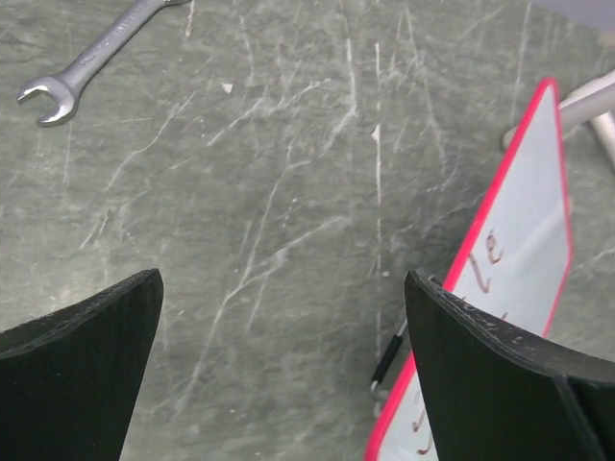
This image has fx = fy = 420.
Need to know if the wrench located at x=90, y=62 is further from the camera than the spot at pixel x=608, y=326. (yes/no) no
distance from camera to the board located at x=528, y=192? 34.9 centimeters
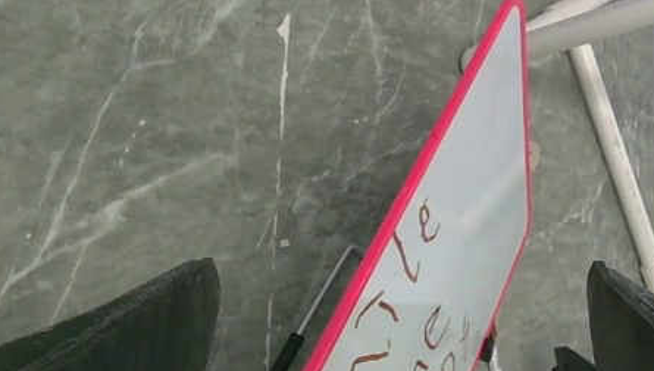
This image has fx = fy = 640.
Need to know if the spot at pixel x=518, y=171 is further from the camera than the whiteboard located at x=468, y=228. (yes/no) yes
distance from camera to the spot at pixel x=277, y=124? 48.6 centimeters
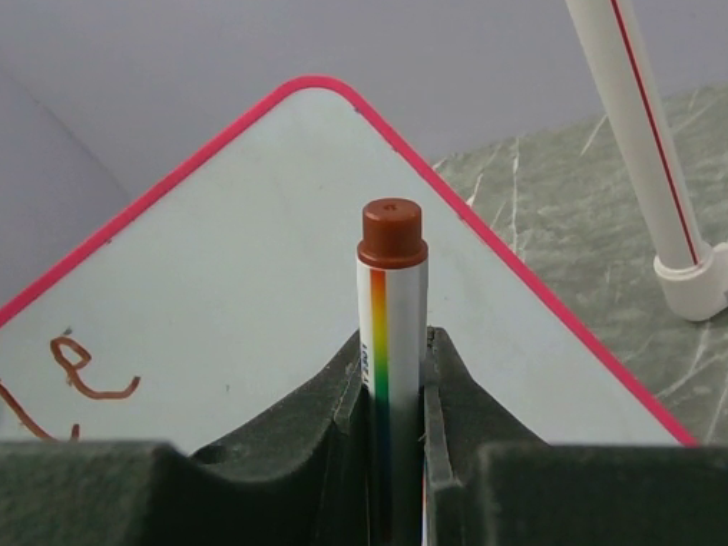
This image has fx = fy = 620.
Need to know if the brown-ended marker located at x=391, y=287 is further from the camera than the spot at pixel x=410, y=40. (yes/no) no
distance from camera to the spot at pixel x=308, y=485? 6.5 centimeters
